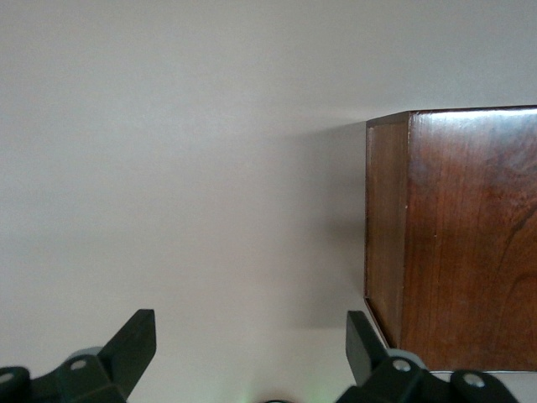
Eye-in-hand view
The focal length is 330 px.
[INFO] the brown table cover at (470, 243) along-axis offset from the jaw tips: 23.6 cm
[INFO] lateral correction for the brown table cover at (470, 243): right
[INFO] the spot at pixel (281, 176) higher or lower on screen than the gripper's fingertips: higher
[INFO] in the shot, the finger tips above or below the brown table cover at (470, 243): below
